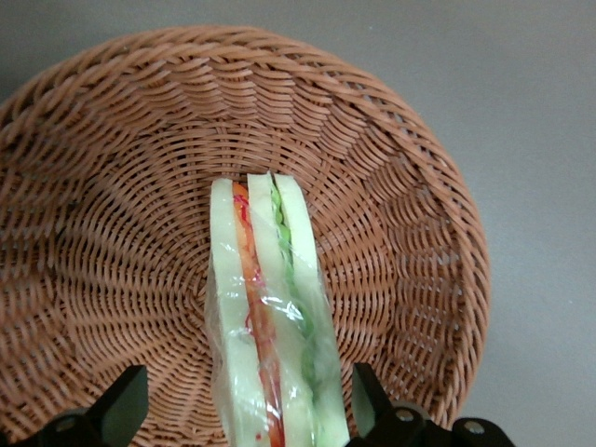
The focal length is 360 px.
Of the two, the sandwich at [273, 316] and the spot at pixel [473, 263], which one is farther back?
spot at pixel [473, 263]
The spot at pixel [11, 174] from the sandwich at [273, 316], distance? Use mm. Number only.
151
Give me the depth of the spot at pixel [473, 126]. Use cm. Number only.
23.5
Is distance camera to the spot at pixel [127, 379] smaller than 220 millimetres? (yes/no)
yes
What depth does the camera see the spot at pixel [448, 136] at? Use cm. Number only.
23.5
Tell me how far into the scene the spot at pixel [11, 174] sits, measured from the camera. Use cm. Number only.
18.1
